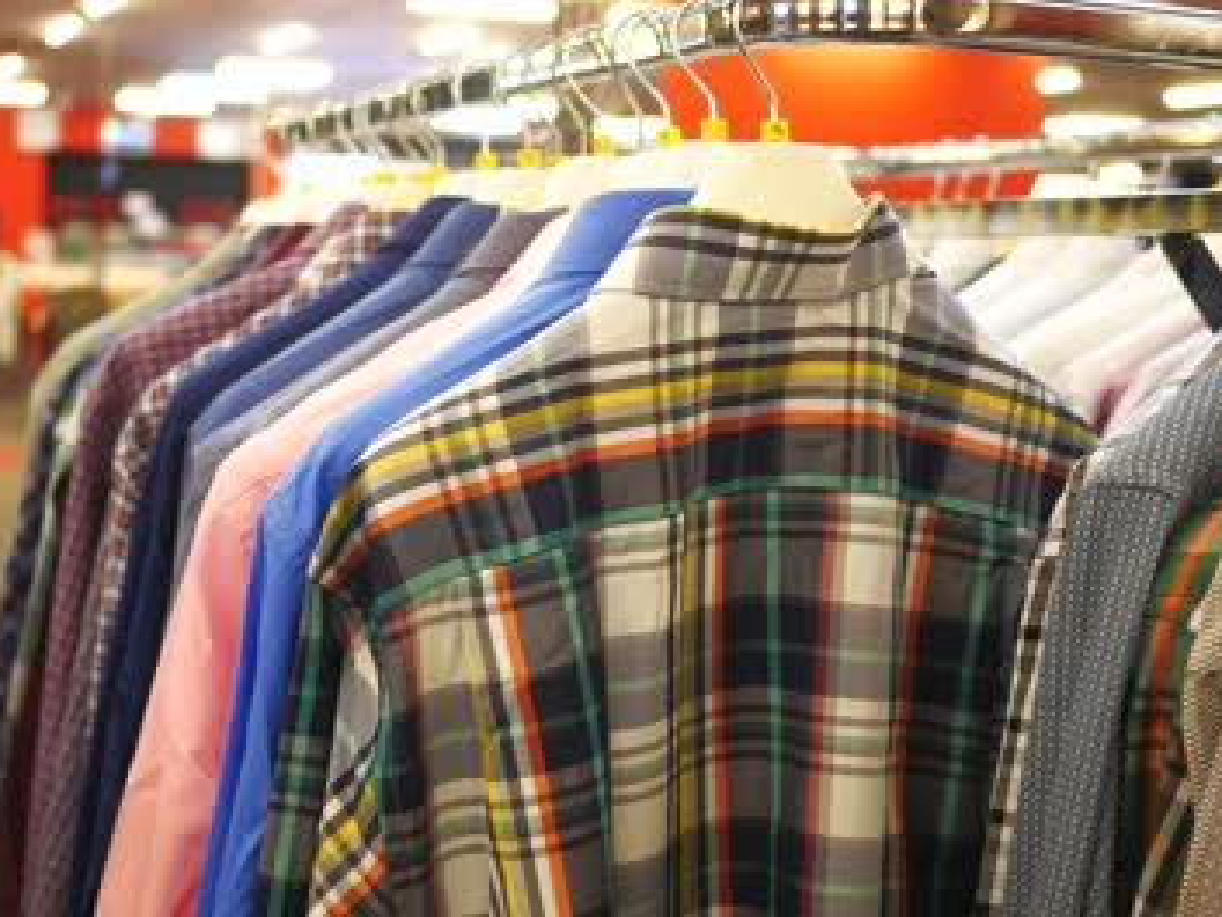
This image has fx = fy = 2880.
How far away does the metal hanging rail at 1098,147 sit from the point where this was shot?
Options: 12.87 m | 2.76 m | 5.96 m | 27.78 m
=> 2.76 m
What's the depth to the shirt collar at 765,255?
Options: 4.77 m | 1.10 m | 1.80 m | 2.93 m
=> 1.80 m
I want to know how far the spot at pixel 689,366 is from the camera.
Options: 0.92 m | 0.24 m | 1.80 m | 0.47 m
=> 1.80 m
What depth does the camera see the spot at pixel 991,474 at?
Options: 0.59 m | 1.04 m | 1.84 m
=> 1.84 m
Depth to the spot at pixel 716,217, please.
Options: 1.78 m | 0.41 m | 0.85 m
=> 1.78 m
